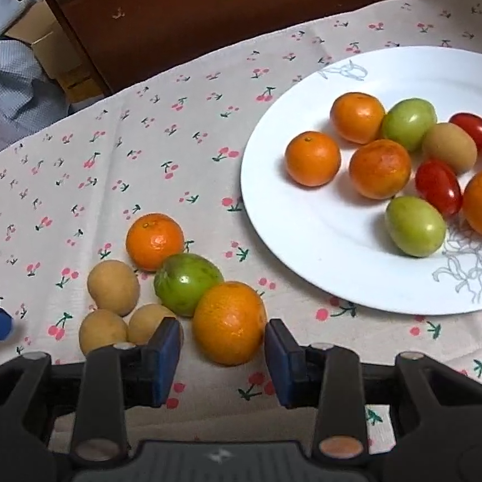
**If the items were listed from top to bottom as they appear in the image, would the green fruit at pixel (185, 277) come after the mandarin at pixel (312, 154)?
A) yes
B) no**
A)

**Setting something down next to the mandarin at pixel (312, 154) but not between the mandarin at pixel (312, 154) and the orange at pixel (229, 317), which side of the mandarin at pixel (312, 154) should it go, left or right?
A) right
B) left**
A)

**Is more or less of the white plate at pixel (330, 234) found on the photo's right half than on its left half?
A) more
B) less**
A)

**Suppose the orange at pixel (229, 317) is moved to where the mandarin at pixel (312, 154) now sits. Which way does it go in the image, left or right?
A) right
B) left**
A)

